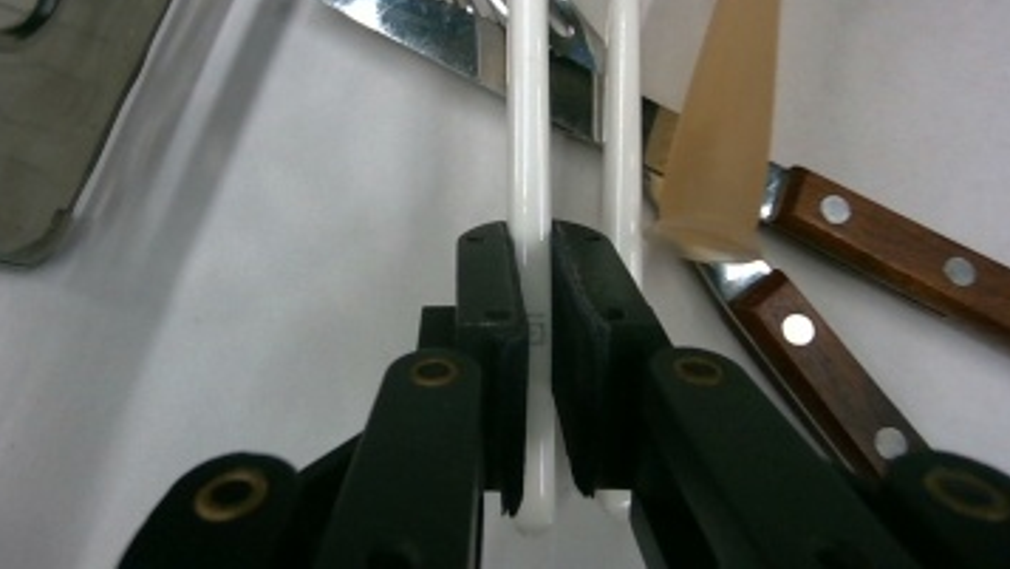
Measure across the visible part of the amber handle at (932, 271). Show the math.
True size ≈ 1.4 cm
Edges: (918, 302), (949, 238)
Size in pixels = √((949 − 918)² + (302 − 238)²) = 71 px
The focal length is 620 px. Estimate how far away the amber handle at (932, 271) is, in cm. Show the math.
Distance = focal length × true size ÷ size in pixels = 620 × 1.4 ÷ 71 = 12.2 cm
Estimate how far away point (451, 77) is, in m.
0.132
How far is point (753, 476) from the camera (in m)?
0.050
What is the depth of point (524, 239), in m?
0.092
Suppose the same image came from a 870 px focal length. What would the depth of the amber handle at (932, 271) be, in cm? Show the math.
Distance = focal length × true size ÷ size in pixels = 870 × 1.4 ÷ 71 = 17.2 cm
